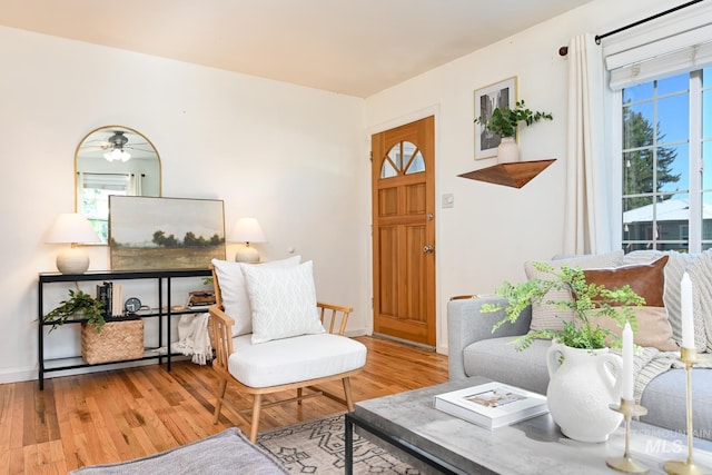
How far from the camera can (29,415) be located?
272 centimetres

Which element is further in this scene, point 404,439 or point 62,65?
point 62,65

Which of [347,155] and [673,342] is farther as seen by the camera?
[347,155]

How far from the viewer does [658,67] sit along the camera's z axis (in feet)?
9.09

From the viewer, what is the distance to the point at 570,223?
3.04 m

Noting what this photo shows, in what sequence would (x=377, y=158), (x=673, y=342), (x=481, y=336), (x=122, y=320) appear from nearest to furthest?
(x=673, y=342) < (x=481, y=336) < (x=122, y=320) < (x=377, y=158)

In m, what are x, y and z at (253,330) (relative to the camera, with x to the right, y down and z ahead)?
(-0.56, 0.51, 2.58)

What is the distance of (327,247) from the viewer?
4.91 meters

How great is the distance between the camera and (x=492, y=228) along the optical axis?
3.75 metres

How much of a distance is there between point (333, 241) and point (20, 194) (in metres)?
2.69

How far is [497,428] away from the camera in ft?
4.46

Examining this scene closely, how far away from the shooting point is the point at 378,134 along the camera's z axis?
4969 millimetres

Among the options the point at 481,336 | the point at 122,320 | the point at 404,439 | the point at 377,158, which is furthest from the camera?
the point at 377,158

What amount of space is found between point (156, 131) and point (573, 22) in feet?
10.8

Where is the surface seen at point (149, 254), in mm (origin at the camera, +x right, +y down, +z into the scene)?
(-1680, 136, 3852)

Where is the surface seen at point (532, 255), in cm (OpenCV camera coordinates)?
(128, 13, 344)

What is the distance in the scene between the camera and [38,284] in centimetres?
336

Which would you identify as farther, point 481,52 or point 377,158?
point 377,158

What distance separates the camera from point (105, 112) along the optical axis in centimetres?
378

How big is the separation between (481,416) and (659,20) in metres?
2.59

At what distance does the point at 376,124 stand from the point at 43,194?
121 inches

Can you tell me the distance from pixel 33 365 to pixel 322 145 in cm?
311

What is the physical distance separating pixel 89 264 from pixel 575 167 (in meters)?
3.53
